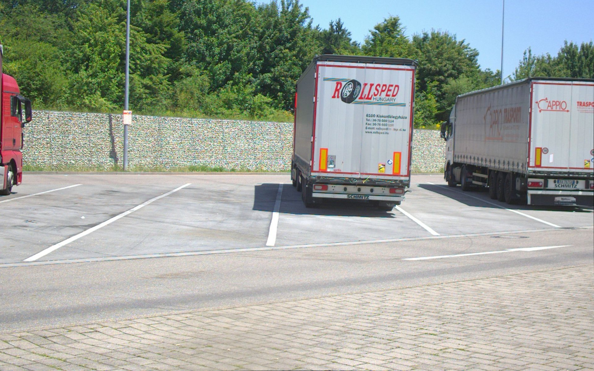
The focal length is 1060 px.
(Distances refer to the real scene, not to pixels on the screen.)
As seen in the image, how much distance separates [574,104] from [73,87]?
2580cm

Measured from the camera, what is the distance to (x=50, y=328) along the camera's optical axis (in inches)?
361

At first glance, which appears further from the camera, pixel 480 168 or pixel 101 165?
pixel 101 165

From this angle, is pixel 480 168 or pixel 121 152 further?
pixel 121 152

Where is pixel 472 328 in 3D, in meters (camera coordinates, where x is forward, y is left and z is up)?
(9.06, -1.52, -1.24)

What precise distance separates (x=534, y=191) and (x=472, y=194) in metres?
4.75

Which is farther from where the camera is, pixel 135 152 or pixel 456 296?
pixel 135 152

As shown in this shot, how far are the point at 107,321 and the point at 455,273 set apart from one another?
597cm

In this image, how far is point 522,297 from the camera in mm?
11092

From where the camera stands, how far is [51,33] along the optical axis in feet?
171

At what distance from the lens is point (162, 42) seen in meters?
56.6

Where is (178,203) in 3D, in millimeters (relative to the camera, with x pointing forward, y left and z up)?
(28337, 3125, -580)

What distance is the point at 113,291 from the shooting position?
12063 millimetres

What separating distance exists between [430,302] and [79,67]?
4348 cm

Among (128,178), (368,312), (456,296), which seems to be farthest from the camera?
(128,178)

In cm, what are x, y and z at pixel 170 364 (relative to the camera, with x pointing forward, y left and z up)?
(719, 85, -124)

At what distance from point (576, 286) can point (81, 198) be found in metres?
19.3

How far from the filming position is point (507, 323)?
9.36m

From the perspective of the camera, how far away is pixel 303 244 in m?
19.7

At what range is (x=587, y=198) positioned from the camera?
106ft

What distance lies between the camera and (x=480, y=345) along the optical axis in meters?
8.25

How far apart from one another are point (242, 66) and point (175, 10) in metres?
4.71

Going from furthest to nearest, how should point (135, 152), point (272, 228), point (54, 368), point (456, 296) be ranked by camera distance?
point (135, 152) → point (272, 228) → point (456, 296) → point (54, 368)
